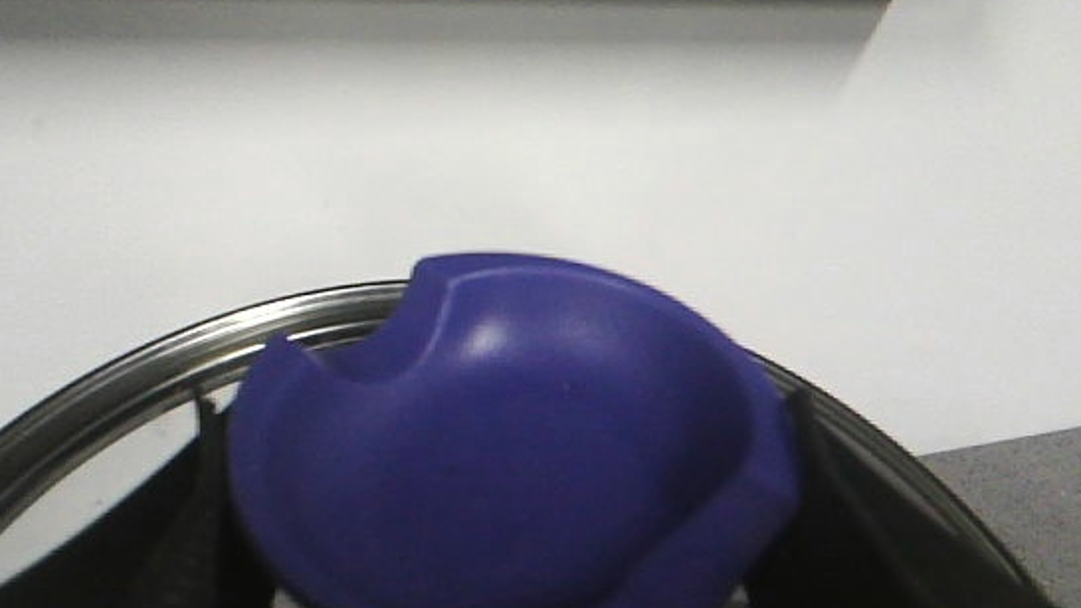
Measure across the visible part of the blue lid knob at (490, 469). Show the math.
True span ≈ 5.5 cm
Opposite edges: (232, 469), (794, 469)
Apparent span = 794 - 232 = 562 px
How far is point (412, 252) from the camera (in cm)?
42.4
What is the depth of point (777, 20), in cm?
44.2
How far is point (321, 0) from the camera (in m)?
0.368
